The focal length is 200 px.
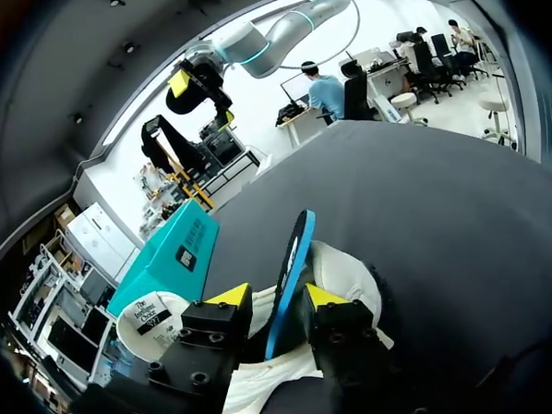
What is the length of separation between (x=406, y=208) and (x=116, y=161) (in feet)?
13.547

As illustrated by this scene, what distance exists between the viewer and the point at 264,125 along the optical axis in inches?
109.44

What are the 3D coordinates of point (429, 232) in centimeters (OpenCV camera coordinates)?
(18.5, 3.0, 18.0)

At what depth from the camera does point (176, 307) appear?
13.1 cm

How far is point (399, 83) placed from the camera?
86.95 inches

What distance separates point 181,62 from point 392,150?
1.440 ft

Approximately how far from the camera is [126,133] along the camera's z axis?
2543mm

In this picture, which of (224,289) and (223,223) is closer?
(224,289)

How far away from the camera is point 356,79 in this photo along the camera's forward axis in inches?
56.06

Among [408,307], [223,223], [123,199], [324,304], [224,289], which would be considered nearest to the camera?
[324,304]

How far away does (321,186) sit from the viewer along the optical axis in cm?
44.1

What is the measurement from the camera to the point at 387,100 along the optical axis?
83.77 inches

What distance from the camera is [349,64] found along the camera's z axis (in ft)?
4.395

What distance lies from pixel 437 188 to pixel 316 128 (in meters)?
2.471

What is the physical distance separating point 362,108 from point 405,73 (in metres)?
1.695

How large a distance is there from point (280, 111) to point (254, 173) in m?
1.039

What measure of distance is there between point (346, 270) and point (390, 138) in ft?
1.427

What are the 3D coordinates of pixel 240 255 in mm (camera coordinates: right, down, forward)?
(-80, 108, 423)

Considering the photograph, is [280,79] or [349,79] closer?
[349,79]

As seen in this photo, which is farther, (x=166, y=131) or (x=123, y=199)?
(x=123, y=199)

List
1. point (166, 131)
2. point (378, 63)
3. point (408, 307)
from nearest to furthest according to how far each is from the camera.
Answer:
point (408, 307), point (166, 131), point (378, 63)

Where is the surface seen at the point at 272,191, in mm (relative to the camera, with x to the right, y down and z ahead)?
(-10, -48, 612)

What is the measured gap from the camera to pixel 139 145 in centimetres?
267.5
